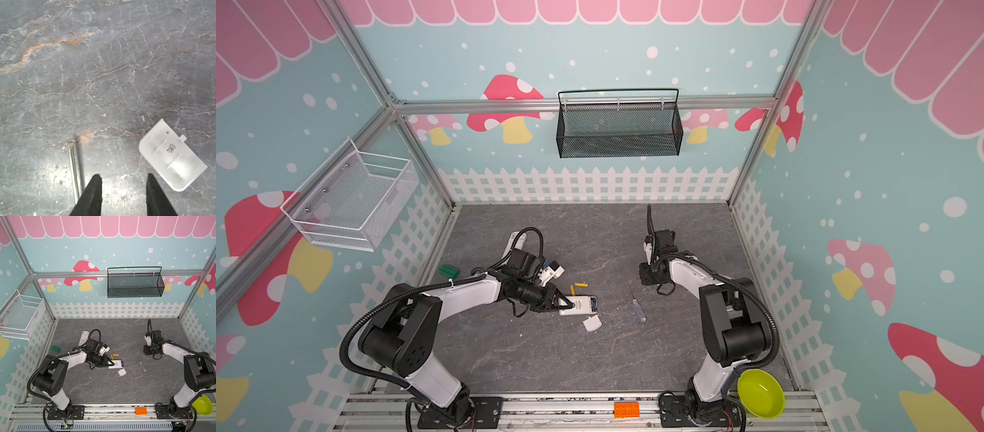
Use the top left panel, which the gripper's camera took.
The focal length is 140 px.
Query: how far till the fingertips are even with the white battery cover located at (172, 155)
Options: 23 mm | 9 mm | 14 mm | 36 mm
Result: 36 mm
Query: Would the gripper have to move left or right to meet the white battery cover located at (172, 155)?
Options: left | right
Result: right
